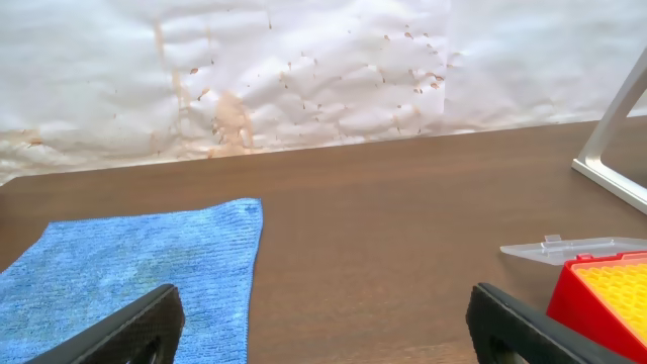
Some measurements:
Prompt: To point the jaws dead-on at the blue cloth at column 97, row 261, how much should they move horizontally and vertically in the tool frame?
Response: It's 10.8 in to the left and 7.1 in down in the gripper's frame.

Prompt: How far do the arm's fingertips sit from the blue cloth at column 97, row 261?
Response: The gap is 15.5 in.

